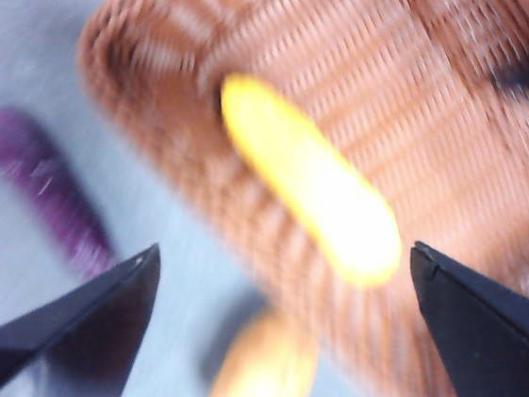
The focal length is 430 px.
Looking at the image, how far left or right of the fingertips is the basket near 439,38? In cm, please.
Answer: About 10.2cm right.
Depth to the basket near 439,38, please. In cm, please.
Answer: 28.5cm, roughly.
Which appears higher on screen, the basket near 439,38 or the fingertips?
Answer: The basket near 439,38 is higher in the picture.
